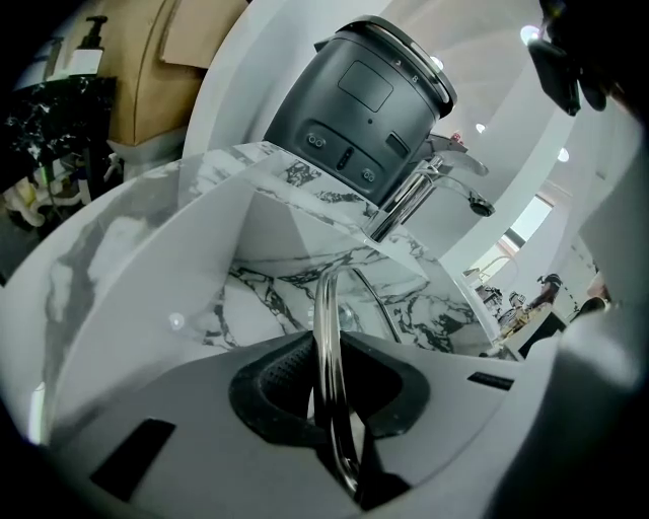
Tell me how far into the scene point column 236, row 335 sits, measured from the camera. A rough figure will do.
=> 17 cm.
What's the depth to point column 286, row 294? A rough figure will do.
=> 26 cm.
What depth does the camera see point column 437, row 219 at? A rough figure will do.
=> 49 cm.
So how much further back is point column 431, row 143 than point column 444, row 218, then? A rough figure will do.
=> 22 cm.
